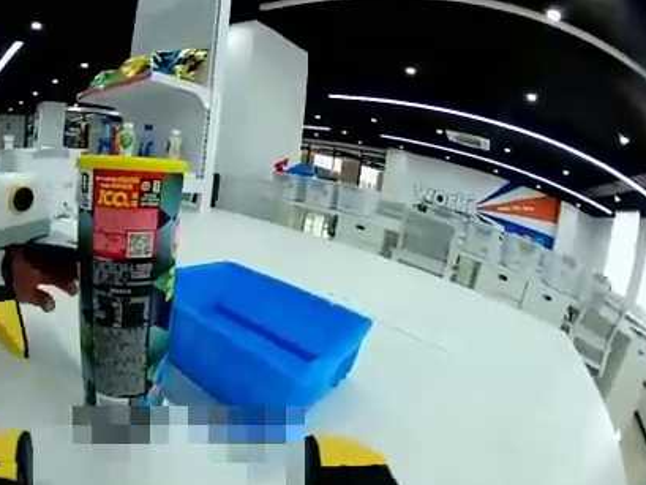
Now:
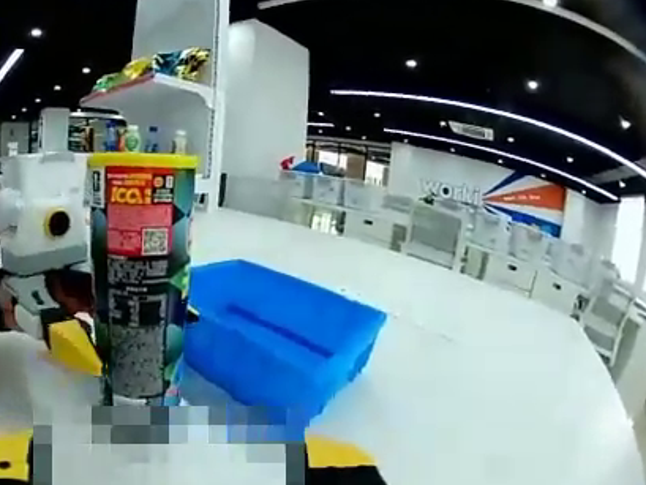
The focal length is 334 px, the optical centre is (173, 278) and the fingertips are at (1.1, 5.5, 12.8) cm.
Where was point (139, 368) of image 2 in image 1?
[122, 368]
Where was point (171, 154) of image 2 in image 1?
[163, 155]
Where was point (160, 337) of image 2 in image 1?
[142, 338]
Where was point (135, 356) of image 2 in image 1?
[117, 356]
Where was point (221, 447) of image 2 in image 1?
[202, 448]
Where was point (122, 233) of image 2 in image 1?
[108, 235]
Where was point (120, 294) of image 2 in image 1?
[105, 295]
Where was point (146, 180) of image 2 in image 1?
[133, 184]
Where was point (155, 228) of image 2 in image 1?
[141, 231]
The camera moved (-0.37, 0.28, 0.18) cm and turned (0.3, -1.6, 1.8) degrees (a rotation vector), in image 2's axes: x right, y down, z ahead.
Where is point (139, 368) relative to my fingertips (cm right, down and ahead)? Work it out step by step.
Same point in image 1: (122, 368)
Lens distortion: small
With the camera's turn undone = (122, 368) rotated by (-0.3, 1.6, -1.8) degrees = (134, 371)
Parallax in x = 134 - 139 = -5 px, too small to triangulate
Estimated depth: about 21.6 cm
Right of the camera: about -2.2 cm
Down from the camera: about 6.1 cm
From the fingertips = (right, down, depth) - fingertips = (-2.2, 6.1, 21.6) - (1.1, 5.5, 12.8) = (-3.3, 0.6, 8.8) cm
Is that point where the fingertips would close? no
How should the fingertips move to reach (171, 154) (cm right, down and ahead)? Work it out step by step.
Same point in image 1: (163, 155)
Lens distortion: small
With the camera's turn undone = (163, 155) rotated by (-0.3, 1.6, -1.8) degrees = (169, 157)
Parallax in y = 157 - 154 = 3 px, too small to triangulate
Estimated depth: about 20.7 cm
Right of the camera: about -0.1 cm
Down from the camera: about -8.1 cm
From the fingertips = (right, down, depth) - fingertips = (-0.1, -8.1, 20.7) - (1.1, 5.5, 12.8) = (-1.2, -13.6, 7.9) cm
Is that point where the fingertips would close? no
